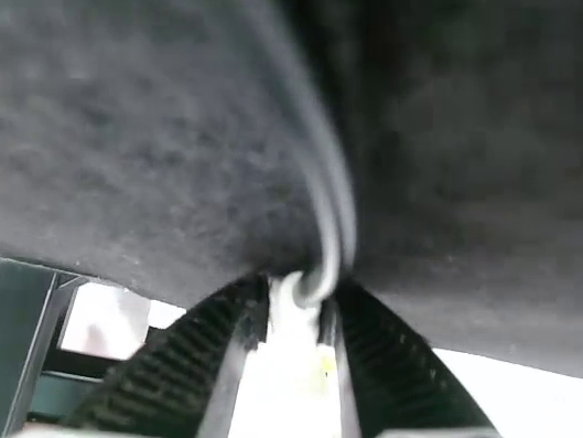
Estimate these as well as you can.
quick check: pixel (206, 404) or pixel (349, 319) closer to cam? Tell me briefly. Pixel (206, 404).
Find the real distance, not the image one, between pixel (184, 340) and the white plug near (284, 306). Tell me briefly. About 32 millimeters.
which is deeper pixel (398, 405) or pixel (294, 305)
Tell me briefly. Pixel (294, 305), it's more distant.
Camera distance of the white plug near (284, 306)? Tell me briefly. I'd estimate 127 millimeters.
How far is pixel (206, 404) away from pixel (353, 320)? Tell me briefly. roughly 38 millimeters
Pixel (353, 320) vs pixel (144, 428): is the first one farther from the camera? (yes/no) yes
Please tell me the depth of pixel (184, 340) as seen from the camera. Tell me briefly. 103 millimeters, roughly.
